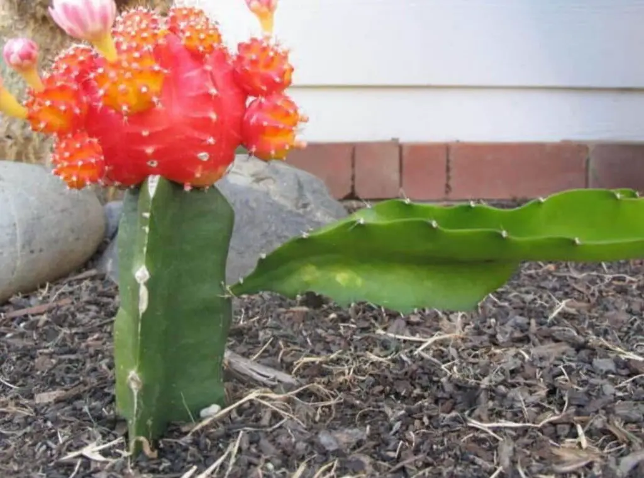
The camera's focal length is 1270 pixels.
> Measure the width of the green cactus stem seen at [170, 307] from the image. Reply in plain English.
Measured across, the green cactus stem seen at [170, 307] comes to 39mm.
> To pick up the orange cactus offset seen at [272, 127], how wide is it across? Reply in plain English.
From the image, the width of the orange cactus offset seen at [272, 127] is estimated at 23mm.
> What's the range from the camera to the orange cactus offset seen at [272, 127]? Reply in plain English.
The camera sees the orange cactus offset seen at [272, 127] at a depth of 447mm.
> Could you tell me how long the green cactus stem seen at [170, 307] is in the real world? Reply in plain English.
The longest measurement of the green cactus stem seen at [170, 307] is around 93mm.
